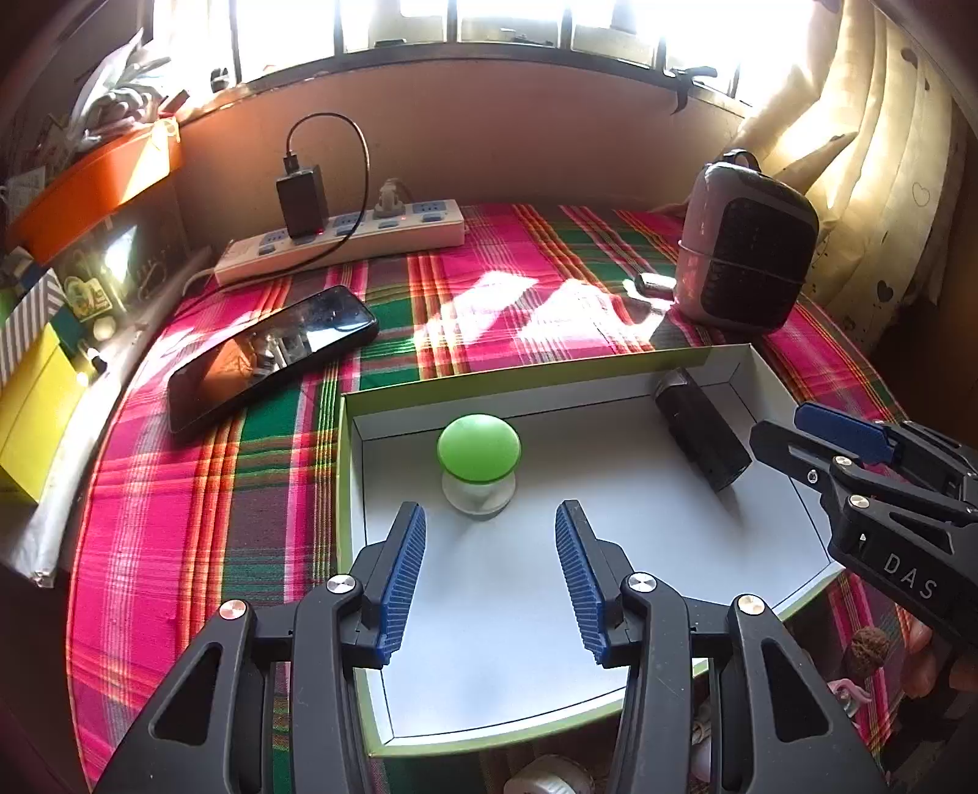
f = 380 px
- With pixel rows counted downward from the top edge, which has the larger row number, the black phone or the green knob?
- The green knob
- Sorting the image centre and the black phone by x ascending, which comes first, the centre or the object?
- The object
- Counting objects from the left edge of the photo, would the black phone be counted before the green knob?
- Yes
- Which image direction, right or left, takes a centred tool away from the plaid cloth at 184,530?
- Right
